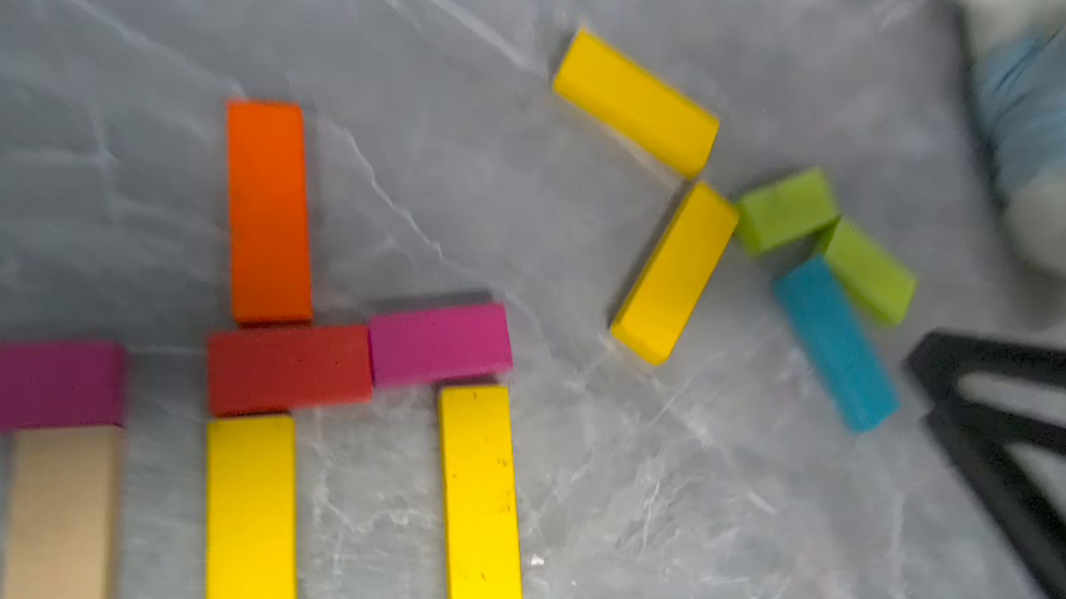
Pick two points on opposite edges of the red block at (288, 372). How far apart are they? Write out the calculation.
Actual span ~ 3.1 cm
Endpoints: (285, 326), (292, 408)
Span in pixels = sqrt((292 - 285)**2 + (408 - 326)**2) = 82 px
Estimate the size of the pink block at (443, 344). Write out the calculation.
Actual span ~ 5.8 cm
Endpoints: (372, 353), (509, 337)
Span in pixels = sqrt((509 - 372)**2 + (353 - 337)**2) = 138 px
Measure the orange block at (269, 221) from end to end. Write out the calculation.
Actual span ~ 8.9 cm
Endpoints: (267, 103), (272, 322)
Span in pixels = sqrt((272 - 267)**2 + (322 - 103)**2) = 219 px
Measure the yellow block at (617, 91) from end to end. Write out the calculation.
Actual span ~ 9.0 cm
Endpoints: (565, 57), (710, 152)
Span in pixels = sqrt((710 - 565)**2 + (152 - 57)**2) = 173 px
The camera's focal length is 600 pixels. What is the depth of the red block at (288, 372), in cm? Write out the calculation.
Distance = focal length * actual span / span in pixels = 600 * 3.1 / 82 = 22.7 cm
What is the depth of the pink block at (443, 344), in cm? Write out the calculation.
Distance = focal length * actual span / span in pixels = 600 * 5.8 / 138 = 25.2 cm
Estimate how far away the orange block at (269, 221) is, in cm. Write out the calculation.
Distance = focal length * actual span / span in pixels = 600 * 8.9 / 219 = 24.4 cm
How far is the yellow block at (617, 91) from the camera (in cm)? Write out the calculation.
Distance = focal length * actual span / span in pixels = 600 * 9.0 / 173 = 31.2 cm
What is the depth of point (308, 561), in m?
0.240
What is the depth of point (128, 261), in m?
0.240
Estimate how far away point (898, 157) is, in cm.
38.9
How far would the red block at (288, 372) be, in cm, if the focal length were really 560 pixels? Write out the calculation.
Distance = focal length * actual span / span in pixels = 560 * 3.1 / 82 = 21.2 cm
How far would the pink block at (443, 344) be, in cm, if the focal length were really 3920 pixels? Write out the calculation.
Distance = focal length * actual span / span in pixels = 3920 * 5.8 / 138 = 164.8 cm
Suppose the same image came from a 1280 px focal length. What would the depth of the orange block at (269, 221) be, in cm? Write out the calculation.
Distance = focal length * actual span / span in pixels = 1280 * 8.9 / 219 = 52.0 cm
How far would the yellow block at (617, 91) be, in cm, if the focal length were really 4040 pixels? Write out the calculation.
Distance = focal length * actual span / span in pixels = 4040 * 9.0 / 173 = 210.2 cm
